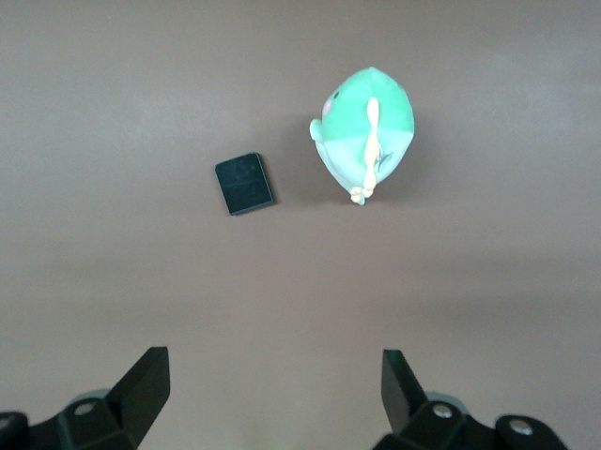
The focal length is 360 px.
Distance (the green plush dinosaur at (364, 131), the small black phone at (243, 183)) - 25.3 centimeters.
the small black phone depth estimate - 56.9 centimeters.
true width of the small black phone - 7.6 centimeters.
